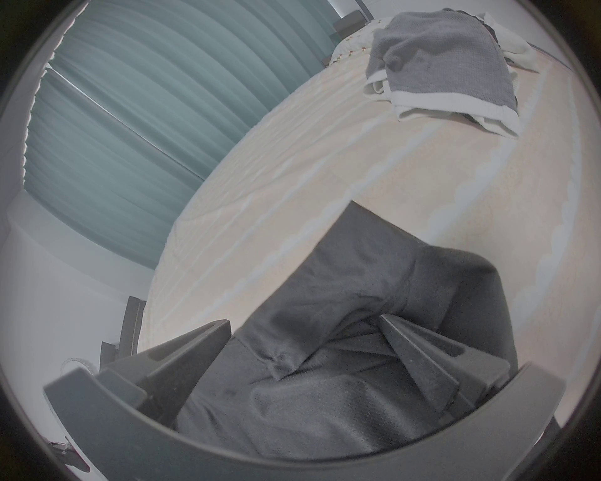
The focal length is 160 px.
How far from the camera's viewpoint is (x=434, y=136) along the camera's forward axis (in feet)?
0.372

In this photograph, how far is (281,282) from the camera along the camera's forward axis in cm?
15.1

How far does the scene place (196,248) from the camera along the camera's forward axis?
37.6cm

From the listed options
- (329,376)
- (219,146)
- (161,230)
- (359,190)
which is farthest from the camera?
(161,230)

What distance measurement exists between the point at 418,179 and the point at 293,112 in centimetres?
49.9

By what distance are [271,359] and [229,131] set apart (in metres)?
1.423

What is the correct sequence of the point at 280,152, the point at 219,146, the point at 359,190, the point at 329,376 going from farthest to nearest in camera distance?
the point at 219,146 → the point at 280,152 → the point at 359,190 → the point at 329,376

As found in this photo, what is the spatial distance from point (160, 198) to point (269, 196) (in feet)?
5.423

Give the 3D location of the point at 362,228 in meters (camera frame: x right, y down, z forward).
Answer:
(0.047, -0.009, 0.115)

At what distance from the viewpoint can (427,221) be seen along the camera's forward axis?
95 mm

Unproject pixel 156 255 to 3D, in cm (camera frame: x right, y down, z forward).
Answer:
(-186.7, 19.4, 168.8)

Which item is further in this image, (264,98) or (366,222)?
(264,98)

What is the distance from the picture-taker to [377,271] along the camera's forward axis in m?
0.097

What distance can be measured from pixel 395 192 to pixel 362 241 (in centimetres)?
5.3

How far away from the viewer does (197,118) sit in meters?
0.898

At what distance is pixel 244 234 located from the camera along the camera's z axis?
237mm

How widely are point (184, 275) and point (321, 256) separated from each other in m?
0.389

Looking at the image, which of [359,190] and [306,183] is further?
[306,183]

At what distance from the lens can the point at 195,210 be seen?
63.7cm

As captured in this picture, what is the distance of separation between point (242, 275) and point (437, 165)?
0.775 ft

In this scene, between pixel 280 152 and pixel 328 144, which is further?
pixel 280 152

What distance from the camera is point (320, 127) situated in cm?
25.6

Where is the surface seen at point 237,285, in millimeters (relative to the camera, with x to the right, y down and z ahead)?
(-78, 56, 193)
